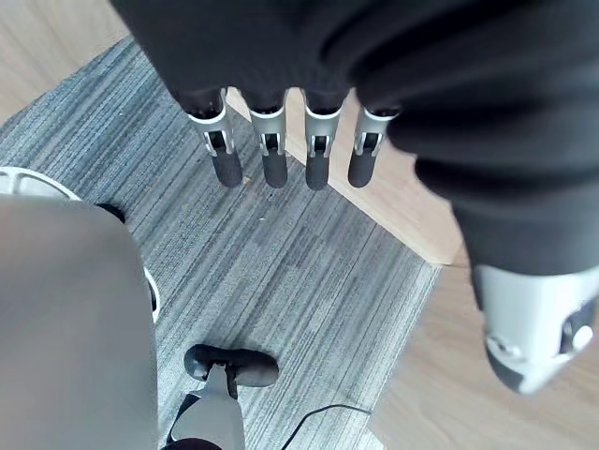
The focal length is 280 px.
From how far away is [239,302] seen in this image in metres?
0.59

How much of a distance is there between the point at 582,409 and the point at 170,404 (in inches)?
26.36

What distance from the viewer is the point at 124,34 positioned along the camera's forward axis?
0.47 m

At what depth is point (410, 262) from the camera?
740mm

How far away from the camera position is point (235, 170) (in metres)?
0.15

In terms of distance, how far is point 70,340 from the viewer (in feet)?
0.39

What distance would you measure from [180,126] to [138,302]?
0.48 m

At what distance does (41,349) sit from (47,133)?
0.56m

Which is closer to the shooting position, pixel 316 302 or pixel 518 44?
pixel 518 44

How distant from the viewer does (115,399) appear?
133 millimetres

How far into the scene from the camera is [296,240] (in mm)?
635

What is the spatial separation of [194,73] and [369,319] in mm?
696

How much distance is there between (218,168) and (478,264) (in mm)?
125

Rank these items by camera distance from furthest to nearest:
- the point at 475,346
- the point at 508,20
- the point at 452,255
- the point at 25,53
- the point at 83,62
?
the point at 452,255 > the point at 475,346 > the point at 83,62 > the point at 25,53 > the point at 508,20

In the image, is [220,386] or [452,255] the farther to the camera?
[452,255]

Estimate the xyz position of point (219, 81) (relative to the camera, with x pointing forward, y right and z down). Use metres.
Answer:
(0.071, -0.022, -0.038)

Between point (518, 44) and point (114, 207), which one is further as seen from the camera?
point (114, 207)

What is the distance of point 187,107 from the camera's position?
0.10 metres

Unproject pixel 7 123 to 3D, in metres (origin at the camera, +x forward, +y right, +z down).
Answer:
(0.463, -0.500, -0.181)

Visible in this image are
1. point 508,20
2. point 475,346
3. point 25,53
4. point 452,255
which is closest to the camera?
point 508,20

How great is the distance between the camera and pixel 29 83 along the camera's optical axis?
0.40m

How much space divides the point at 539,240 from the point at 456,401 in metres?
0.65

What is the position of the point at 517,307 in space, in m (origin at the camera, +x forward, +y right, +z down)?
(0.051, 0.038, 0.013)
